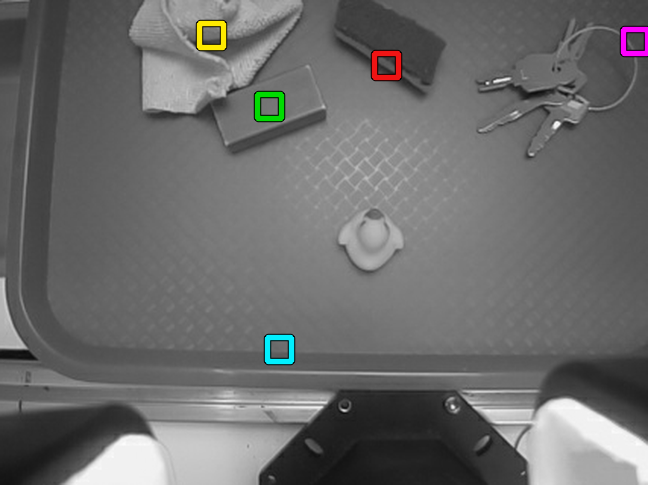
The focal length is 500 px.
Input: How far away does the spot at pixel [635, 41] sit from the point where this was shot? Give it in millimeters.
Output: I'd say 293 mm.
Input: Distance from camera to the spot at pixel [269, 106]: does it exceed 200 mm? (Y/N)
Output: Y
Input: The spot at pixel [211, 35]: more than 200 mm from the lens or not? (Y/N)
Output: Y
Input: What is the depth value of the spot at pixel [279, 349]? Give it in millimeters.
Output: Close to 282 mm.
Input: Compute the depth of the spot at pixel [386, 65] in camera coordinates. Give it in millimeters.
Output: I'd say 290 mm.
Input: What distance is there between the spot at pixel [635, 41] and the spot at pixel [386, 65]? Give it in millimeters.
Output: Best guess: 159 mm.
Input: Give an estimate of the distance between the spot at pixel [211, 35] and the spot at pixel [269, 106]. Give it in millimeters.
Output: It's about 47 mm.
